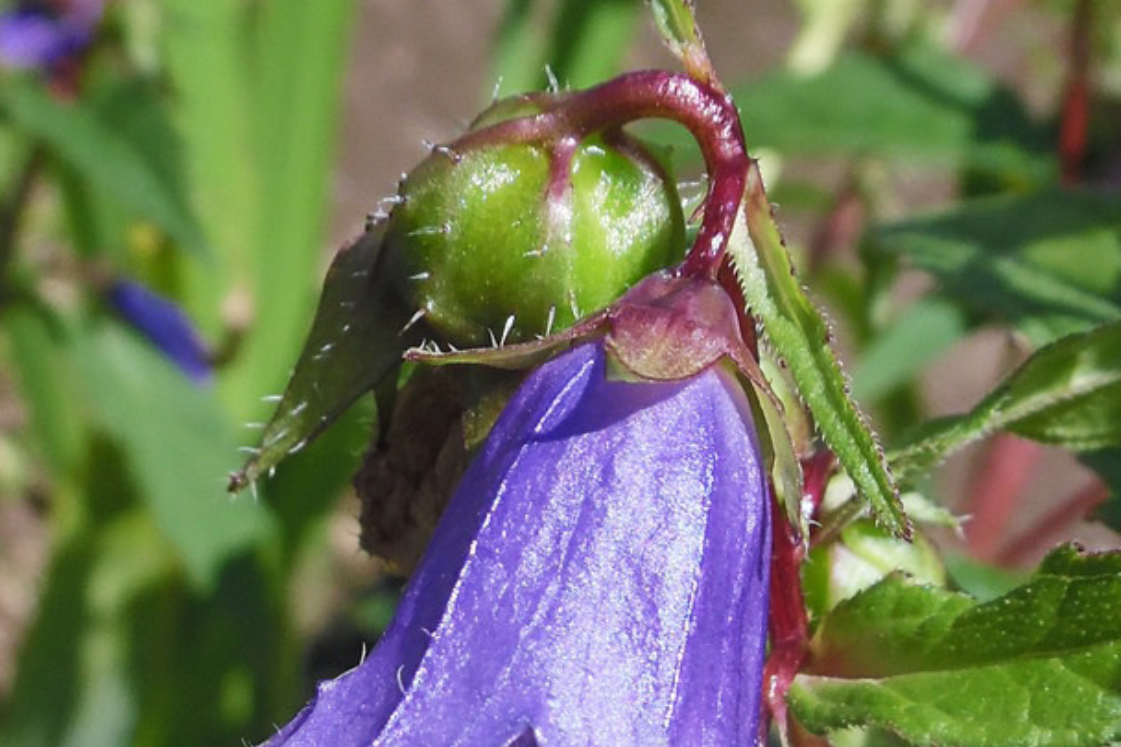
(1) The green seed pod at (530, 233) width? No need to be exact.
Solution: Around 14 mm.
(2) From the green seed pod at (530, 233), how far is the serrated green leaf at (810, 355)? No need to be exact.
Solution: Around 14 mm.
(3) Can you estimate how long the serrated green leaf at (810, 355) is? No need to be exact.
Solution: Around 17 mm.
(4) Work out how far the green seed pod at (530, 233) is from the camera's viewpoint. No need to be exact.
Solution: Around 118 mm.
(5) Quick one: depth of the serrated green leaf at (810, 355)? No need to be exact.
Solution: Around 113 mm.
